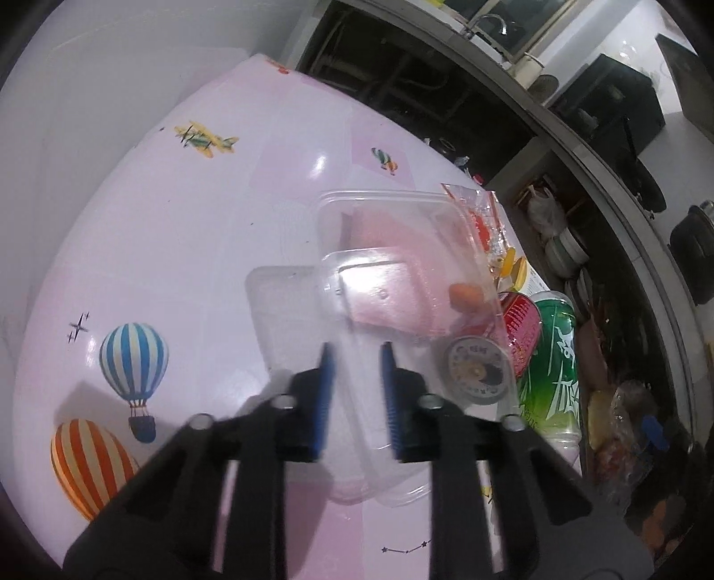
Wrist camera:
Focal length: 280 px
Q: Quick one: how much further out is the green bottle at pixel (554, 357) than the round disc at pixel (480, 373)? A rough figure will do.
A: 3 centimetres
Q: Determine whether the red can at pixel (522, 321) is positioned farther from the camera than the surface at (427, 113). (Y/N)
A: N
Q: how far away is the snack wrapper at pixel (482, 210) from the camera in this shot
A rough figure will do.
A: 36 centimetres
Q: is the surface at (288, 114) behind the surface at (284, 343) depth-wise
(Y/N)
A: Y
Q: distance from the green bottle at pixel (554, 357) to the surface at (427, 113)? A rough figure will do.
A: 139 centimetres
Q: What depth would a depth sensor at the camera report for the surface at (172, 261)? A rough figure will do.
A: 14 centimetres
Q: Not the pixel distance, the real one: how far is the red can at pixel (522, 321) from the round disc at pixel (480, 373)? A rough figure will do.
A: 6 centimetres
